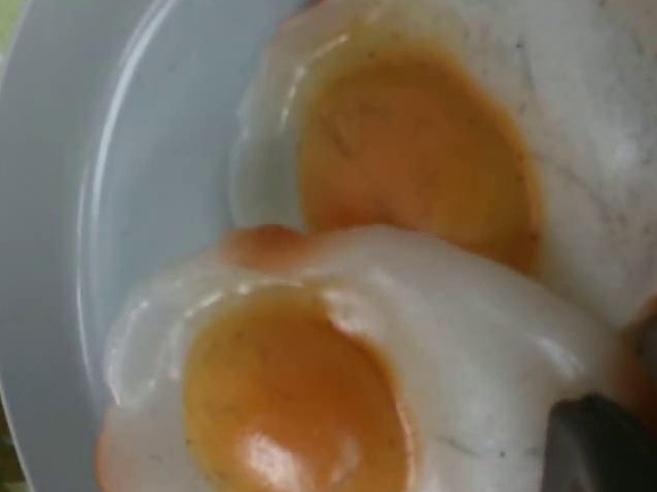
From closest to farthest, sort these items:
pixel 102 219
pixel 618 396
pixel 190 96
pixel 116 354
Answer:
1. pixel 618 396
2. pixel 116 354
3. pixel 190 96
4. pixel 102 219

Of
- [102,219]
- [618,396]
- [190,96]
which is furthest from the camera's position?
[102,219]

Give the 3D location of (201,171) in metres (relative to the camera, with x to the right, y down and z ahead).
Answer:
(-0.023, -0.014, 0.167)

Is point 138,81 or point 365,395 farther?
point 138,81

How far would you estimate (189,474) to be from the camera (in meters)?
0.13

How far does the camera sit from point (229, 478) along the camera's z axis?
0.13 metres

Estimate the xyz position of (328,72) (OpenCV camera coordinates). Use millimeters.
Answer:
(0, -26, 138)

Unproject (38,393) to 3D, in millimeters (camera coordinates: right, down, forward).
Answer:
(-62, 32, 198)

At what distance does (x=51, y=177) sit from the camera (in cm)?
18.1

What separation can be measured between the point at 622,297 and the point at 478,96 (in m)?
0.03

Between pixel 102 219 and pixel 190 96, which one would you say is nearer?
pixel 190 96

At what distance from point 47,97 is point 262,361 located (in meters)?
0.08

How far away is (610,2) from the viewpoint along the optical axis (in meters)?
0.11

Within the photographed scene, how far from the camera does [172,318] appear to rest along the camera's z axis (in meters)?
0.13

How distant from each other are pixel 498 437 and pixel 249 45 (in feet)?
0.24

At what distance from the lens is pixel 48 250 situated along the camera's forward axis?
19.0cm

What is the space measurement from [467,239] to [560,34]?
29 mm

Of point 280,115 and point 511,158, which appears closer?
point 511,158

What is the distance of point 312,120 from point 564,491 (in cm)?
6.5

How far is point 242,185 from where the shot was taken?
6.10 inches

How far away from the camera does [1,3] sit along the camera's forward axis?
0.644 ft

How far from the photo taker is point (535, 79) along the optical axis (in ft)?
0.39
